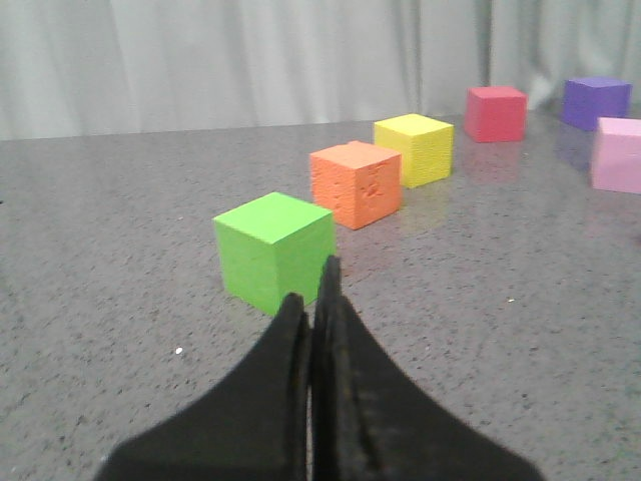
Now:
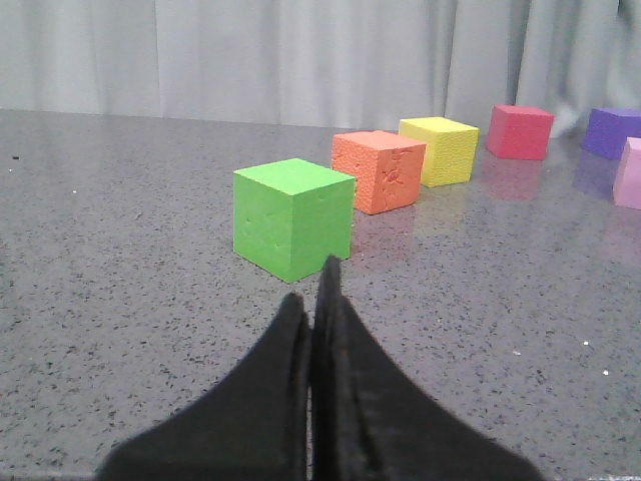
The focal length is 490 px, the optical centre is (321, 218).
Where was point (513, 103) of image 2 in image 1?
[487, 81]
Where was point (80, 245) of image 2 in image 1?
[75, 300]
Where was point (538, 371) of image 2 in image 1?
[521, 394]
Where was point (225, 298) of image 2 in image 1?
[221, 345]
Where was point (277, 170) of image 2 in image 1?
[257, 212]
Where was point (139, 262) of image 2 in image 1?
[135, 313]
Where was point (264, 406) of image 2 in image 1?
on the gripper
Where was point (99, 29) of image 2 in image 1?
[64, 51]
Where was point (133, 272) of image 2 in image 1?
[130, 325]
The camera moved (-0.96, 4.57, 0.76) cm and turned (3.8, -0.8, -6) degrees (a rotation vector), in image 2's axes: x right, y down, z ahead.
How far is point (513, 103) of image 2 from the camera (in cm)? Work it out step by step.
Match in image 1: (487, 81)
Lens distortion: small
Without the rotation = (487, 81) rotated by (-3.8, 0.8, 6) degrees = (504, 133)
Disparity in y = 133 − 103 = 30 px
Pixels from centre = 133 − 218 = -85 px
Depth = (focal length × move down − pixels from centre × move ahead) ÷ disparity = (490 × 4.57 − (-85) × 0.76) ÷ 30 = (2239.3 − (-64.6)) ÷ 30 = 2303.9 ÷ 30 = 76.8 cm
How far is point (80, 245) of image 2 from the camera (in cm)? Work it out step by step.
Match in image 1: (75, 300)
Lens distortion: small
Without the rotation = (75, 300) rotated by (-3.8, 0.8, 6) degrees = (72, 307)
Disparity in y = 307 − 245 = 62 px
Pixels from centre = 307 − 218 = 89 px
Depth = (focal length × move down − pixels from centre × move ahead) ÷ disparity = (490 × 4.57 − 89 × 0.76) ÷ 62 = (2239.3 − 67.64) ÷ 62 = 2171.66 ÷ 62 = 35.0 cm
